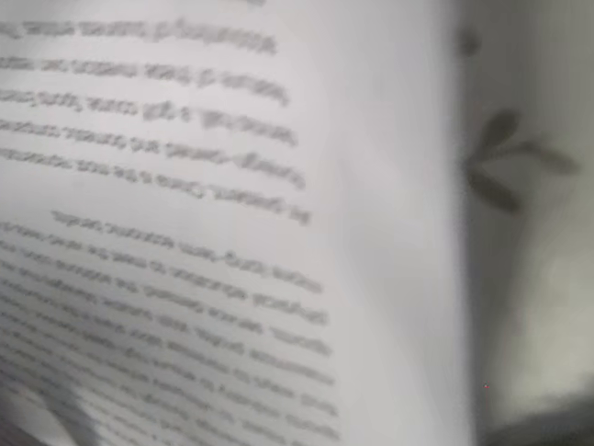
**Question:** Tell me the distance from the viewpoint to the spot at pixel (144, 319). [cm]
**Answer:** 12.9 cm

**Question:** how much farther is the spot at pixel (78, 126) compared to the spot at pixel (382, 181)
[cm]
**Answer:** 2.0 cm

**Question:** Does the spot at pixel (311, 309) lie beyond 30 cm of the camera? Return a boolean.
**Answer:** False

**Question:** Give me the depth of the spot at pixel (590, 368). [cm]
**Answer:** 8.9 cm

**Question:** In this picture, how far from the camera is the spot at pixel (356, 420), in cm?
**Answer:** 11.4 cm

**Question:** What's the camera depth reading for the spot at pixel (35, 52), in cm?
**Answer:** 10.1 cm

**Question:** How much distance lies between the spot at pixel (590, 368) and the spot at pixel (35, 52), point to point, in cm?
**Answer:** 9.3 cm

